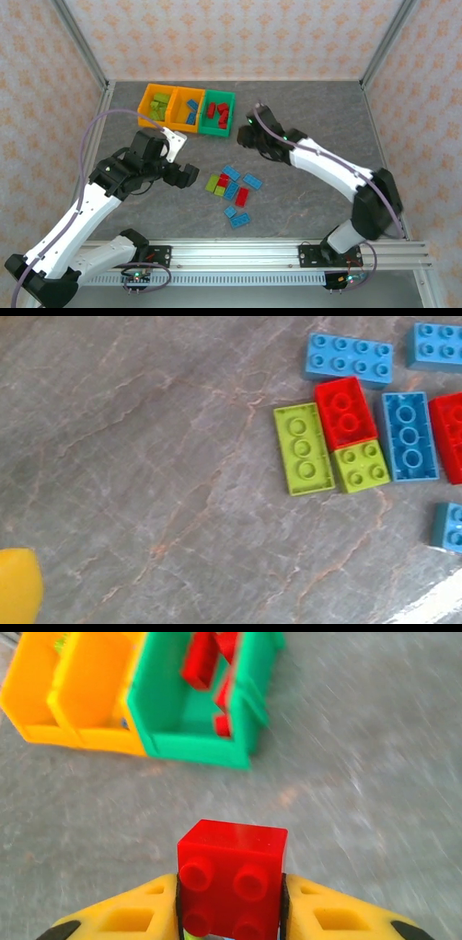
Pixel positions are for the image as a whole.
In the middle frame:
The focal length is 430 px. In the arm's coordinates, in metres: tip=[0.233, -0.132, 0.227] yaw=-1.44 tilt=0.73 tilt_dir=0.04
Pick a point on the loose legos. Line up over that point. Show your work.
Loose legos: pixel (408, 436)
Going straight down, the gripper lands at: (232, 544)
Error right in the image ≈ 0.128 m
Error up in the image ≈ 0.074 m
Image right, in the arm's axes = (cos(yaw), sin(yaw)) = (cos(-1.44), sin(-1.44)) = (0.130, -0.991)
Image up, in the arm's axes = (-sin(yaw), cos(yaw)) = (0.991, 0.130)
Move = error right * image right + error up * image up = 0.128 * (0.130, -0.991) + 0.074 * (0.991, 0.130) = (0.090, -0.117) m
Target = tip + move = (0.233, -0.132) + (0.090, -0.117) = (0.323, -0.249) m
Length of the move = sqrt(0.090^2 + (-0.117)^2) = 0.148 m
Lined up before the move (within 0.02 m)? 0.148 >= 0.02, so no
